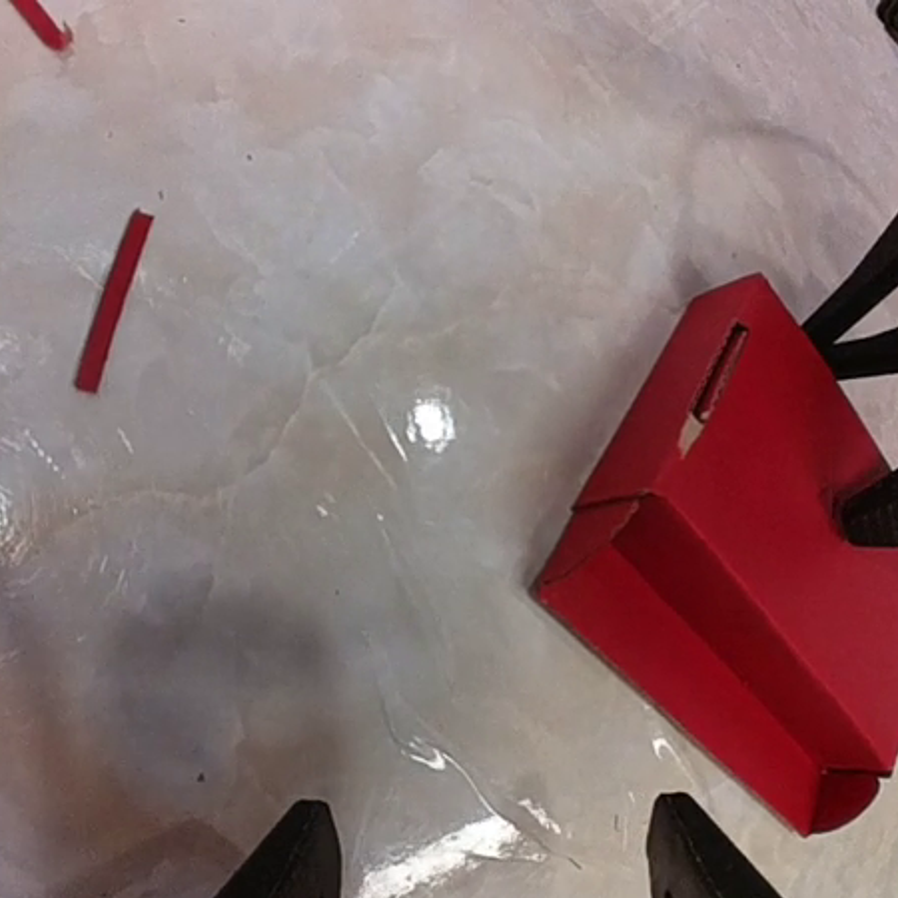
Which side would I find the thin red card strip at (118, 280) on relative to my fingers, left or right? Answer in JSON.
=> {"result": "left"}
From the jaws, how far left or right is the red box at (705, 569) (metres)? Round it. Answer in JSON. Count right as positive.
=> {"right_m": 0.05}
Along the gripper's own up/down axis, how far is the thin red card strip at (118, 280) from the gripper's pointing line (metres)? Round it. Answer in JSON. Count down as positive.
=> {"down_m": -0.07}
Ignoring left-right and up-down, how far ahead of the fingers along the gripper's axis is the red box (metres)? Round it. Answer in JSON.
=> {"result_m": 0.06}
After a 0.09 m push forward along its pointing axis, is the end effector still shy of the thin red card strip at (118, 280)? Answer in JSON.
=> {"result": false}
